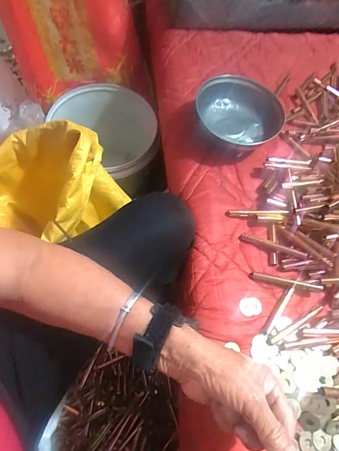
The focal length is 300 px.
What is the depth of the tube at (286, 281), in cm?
40.6
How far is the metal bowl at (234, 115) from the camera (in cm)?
49.2
